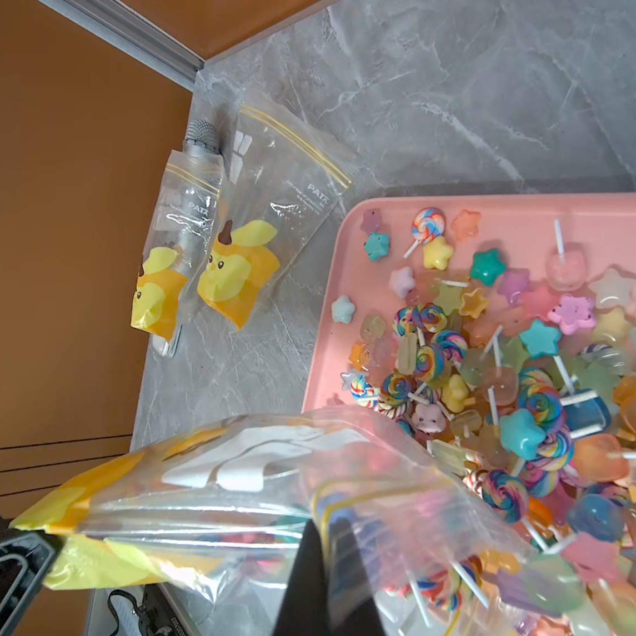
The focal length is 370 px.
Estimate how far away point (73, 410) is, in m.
0.61
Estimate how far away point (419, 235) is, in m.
0.29
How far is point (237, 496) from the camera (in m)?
0.14
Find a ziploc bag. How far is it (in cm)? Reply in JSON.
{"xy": [290, 165], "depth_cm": 36.9}
